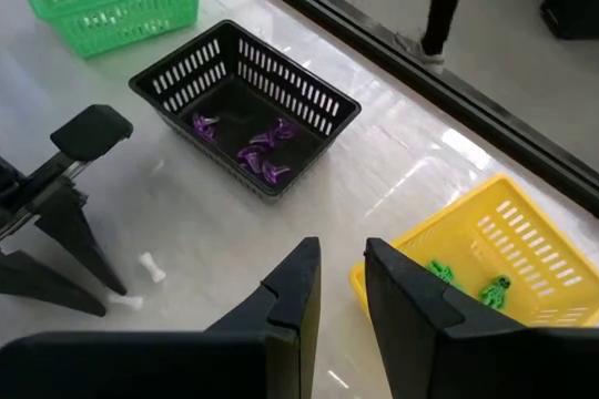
Suppose the robot wants the green basket seen at [100, 26] to leave its view as fast as possible. Should it rotate the camera right or left? right
If someone blew on the green basket seen at [100, 26] from the side facing the middle of the photo, which way would it drift in the image, right or left? left
